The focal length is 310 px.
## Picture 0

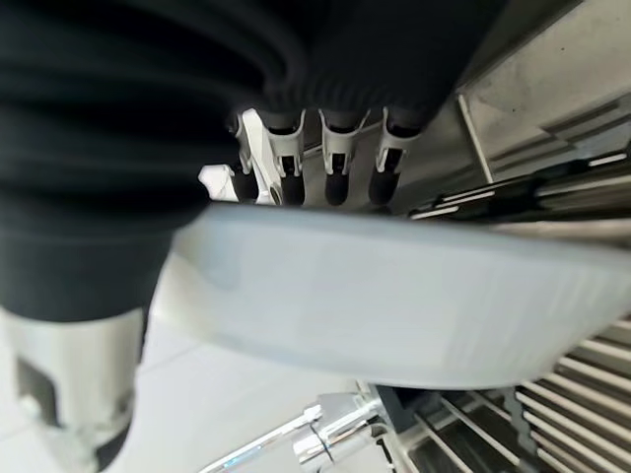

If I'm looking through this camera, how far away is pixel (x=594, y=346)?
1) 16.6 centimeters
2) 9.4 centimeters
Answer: 2) 9.4 centimeters
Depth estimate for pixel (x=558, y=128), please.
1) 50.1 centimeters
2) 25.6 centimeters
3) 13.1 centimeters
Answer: 2) 25.6 centimeters
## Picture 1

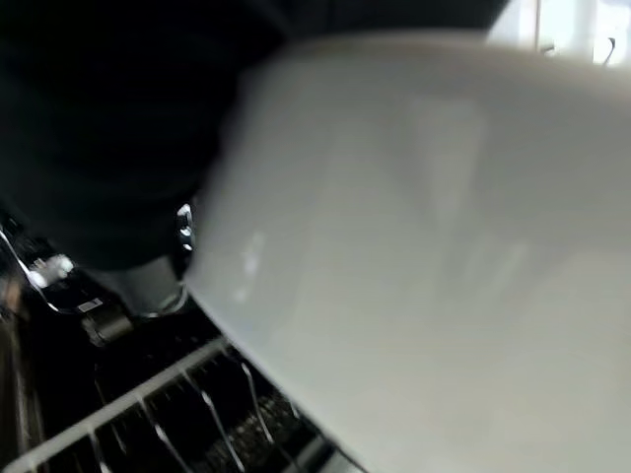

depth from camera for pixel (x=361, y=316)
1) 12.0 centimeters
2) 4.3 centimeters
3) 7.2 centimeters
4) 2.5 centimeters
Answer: 3) 7.2 centimeters
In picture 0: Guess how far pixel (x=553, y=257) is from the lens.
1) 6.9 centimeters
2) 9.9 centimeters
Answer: 1) 6.9 centimeters
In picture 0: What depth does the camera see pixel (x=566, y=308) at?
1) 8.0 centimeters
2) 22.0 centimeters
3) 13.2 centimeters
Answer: 1) 8.0 centimeters
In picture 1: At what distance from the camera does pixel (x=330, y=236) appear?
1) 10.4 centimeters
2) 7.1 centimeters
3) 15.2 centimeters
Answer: 2) 7.1 centimeters
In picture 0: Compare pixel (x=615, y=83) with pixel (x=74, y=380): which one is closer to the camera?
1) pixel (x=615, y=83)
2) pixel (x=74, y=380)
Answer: 2) pixel (x=74, y=380)
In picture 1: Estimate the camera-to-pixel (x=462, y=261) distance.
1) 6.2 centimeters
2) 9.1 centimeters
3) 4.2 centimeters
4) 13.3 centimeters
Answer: 1) 6.2 centimeters
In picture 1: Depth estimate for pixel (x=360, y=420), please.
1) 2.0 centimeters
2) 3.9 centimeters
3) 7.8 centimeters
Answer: 3) 7.8 centimeters
